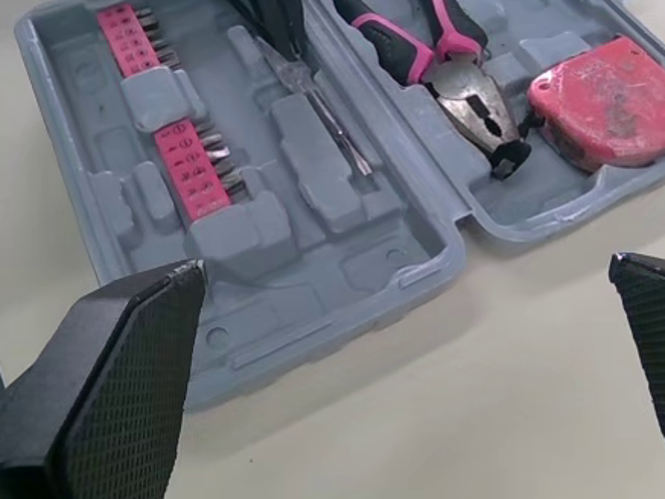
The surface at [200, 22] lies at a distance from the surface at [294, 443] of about 19.4 centimeters.
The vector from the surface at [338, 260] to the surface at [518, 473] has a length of 9.3 centimeters.
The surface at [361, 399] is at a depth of 20.7 centimeters.
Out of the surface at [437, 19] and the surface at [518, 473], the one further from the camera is the surface at [437, 19].
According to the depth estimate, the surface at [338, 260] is 22.1 centimeters from the camera.
